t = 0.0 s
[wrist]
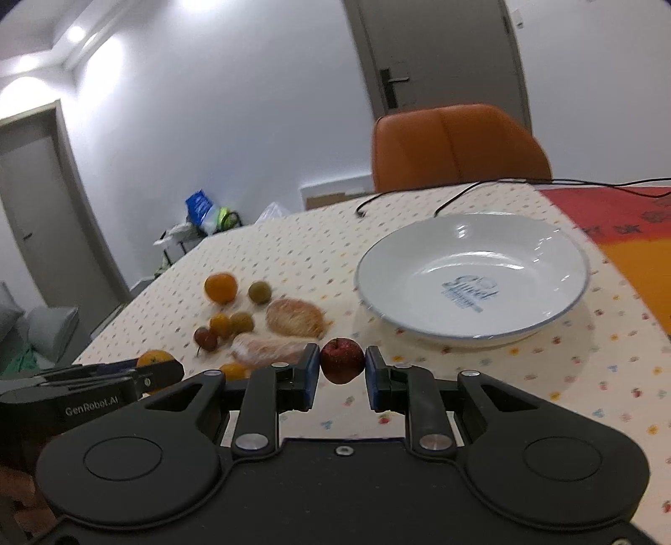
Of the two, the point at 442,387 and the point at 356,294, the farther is the point at 356,294.
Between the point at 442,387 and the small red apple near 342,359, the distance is 2 inches.
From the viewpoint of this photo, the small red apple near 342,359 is 5 inches away.
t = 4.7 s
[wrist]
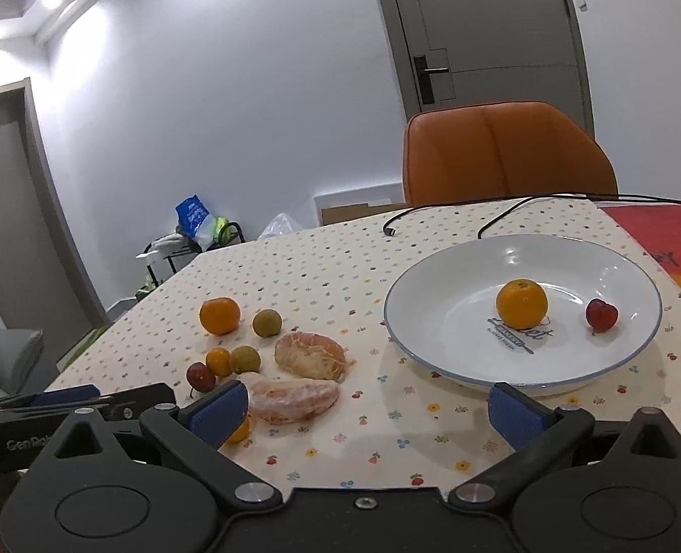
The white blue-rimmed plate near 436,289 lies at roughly 12 inches from the camera.
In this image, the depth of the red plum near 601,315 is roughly 9 inches.
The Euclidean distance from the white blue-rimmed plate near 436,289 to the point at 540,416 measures 9 inches.
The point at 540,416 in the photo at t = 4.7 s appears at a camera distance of 3 inches.
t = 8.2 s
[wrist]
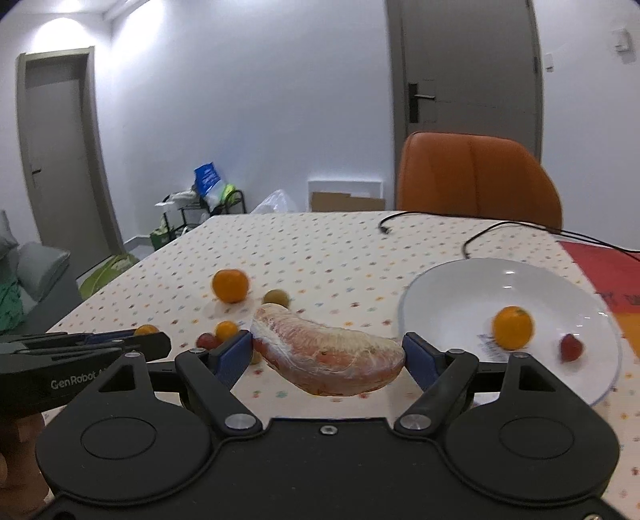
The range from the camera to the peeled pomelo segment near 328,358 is 5 inches.
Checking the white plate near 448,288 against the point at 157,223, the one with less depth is the white plate near 448,288.
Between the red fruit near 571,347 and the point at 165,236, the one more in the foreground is the red fruit near 571,347.
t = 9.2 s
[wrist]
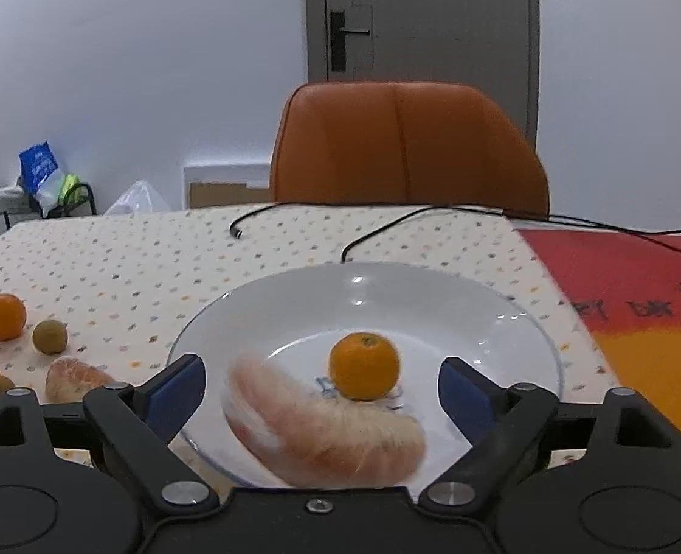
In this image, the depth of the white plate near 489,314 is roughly 11 inches.
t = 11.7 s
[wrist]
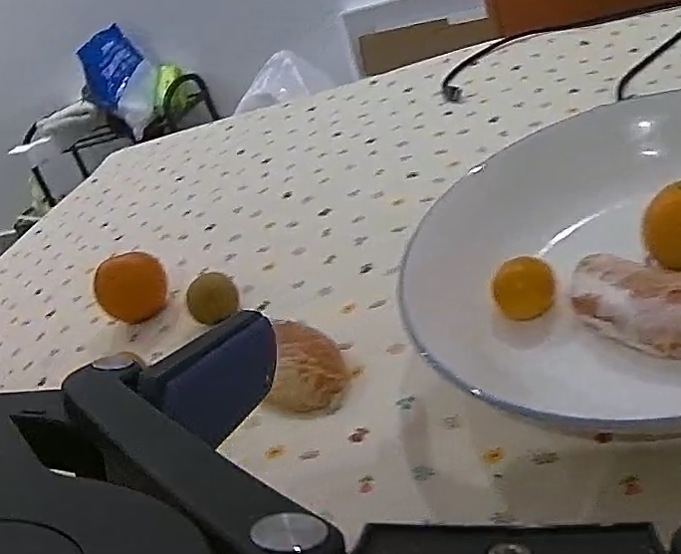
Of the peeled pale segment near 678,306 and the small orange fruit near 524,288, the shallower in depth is the peeled pale segment.
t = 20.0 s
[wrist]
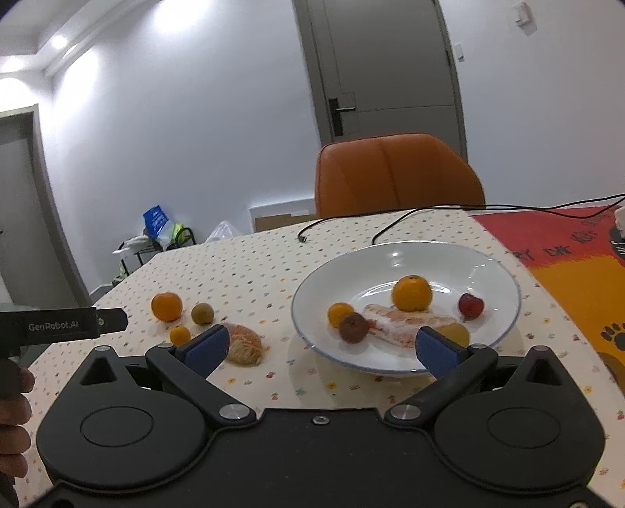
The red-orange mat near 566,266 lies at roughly 11 inches from the camera.
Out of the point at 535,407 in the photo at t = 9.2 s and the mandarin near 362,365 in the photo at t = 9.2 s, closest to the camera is the point at 535,407 in the photo at t = 9.2 s.
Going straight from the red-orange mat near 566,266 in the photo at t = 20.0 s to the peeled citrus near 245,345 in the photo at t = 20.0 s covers 16 inches.
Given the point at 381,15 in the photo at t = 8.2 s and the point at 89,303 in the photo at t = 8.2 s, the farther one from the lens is the point at 381,15 in the photo at t = 8.2 s.
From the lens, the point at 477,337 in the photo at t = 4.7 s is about 10 inches away.
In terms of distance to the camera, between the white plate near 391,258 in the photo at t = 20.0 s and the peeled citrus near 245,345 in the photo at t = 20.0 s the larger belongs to the white plate.
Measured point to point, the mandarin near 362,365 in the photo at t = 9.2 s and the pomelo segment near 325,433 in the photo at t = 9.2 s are 5 inches apart.
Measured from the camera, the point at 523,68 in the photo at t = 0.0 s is 48 inches away.
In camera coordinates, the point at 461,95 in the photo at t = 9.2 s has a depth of 29 inches.
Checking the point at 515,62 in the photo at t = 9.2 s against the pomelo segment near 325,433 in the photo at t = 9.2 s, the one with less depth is the pomelo segment near 325,433 in the photo at t = 9.2 s.
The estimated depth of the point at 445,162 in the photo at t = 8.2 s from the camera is 24 inches.
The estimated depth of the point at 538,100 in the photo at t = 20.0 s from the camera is 29 inches.
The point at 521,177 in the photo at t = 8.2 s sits 25 inches from the camera.
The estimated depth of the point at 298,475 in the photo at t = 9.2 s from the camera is 5 inches.
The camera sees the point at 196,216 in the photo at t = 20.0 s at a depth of 75 inches.
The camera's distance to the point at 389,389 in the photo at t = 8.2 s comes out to 8 inches.
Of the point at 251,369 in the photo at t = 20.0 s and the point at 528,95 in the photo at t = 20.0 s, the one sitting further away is the point at 528,95 in the photo at t = 20.0 s.
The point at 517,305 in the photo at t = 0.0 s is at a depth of 9 inches.
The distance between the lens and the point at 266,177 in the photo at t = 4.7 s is 76 inches.
